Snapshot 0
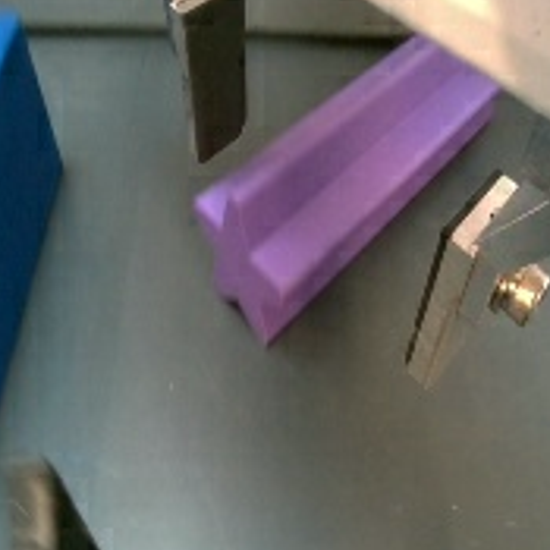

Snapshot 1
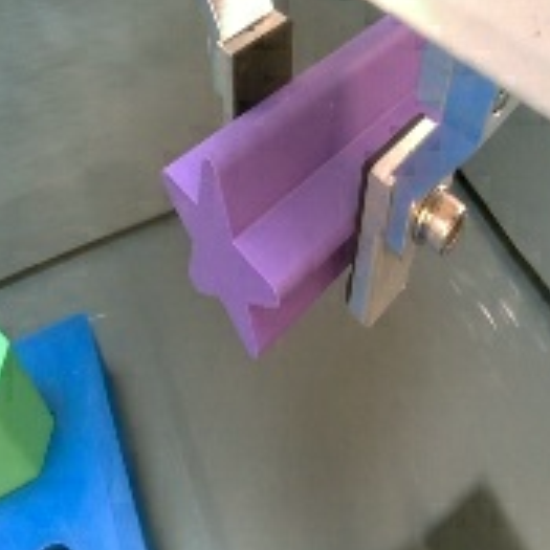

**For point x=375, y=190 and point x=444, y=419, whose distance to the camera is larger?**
point x=444, y=419

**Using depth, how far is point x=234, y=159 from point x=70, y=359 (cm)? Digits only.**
16.3

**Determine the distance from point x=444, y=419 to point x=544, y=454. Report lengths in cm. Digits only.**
5.8

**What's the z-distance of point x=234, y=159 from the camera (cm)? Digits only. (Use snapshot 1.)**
12.1

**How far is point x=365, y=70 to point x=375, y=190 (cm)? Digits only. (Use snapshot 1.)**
4.5

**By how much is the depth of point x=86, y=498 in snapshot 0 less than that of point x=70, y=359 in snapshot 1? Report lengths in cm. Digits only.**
10.5

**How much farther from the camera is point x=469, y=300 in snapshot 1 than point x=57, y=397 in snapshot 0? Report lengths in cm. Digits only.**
17.1

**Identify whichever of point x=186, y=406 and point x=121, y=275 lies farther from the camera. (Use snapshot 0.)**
point x=121, y=275

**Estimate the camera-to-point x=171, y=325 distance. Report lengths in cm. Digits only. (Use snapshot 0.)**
17.3

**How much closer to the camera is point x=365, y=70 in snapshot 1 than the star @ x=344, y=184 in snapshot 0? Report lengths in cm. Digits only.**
2.6

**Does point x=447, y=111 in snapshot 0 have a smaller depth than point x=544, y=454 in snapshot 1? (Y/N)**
Y

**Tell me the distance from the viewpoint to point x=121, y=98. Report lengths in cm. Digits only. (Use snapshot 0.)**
24.4

